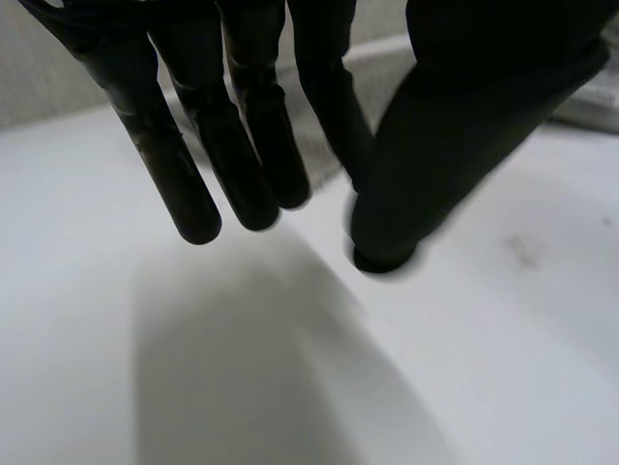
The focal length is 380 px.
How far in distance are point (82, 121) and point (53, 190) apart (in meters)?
0.203

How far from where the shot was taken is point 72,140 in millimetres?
552

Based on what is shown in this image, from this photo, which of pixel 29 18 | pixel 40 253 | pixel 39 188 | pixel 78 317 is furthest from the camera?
pixel 29 18

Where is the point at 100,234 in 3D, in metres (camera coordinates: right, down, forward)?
(-0.222, -0.001, 0.399)

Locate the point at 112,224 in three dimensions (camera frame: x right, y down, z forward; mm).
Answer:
(-216, -13, 412)

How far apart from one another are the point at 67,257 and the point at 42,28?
0.431 metres

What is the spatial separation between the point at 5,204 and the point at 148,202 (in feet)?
0.541

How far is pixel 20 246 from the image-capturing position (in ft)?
1.264

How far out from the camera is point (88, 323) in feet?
1.046

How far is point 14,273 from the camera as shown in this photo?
1.176ft

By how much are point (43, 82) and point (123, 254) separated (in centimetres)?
43.0

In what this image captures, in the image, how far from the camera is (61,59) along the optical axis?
23.79 inches

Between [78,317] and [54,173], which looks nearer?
[78,317]

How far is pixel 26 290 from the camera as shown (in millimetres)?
344

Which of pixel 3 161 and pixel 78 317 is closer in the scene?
pixel 78 317

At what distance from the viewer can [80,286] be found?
34.8 centimetres

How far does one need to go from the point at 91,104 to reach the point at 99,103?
1.2 centimetres

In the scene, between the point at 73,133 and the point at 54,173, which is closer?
the point at 54,173

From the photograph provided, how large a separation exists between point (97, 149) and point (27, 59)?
217mm

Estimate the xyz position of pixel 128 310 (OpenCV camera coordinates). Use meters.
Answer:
(-0.158, 0.065, 0.328)

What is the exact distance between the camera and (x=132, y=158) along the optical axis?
515mm

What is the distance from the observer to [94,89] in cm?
64.1

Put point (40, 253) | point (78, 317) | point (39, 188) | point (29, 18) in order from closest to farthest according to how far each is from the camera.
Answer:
point (78, 317) → point (40, 253) → point (39, 188) → point (29, 18)
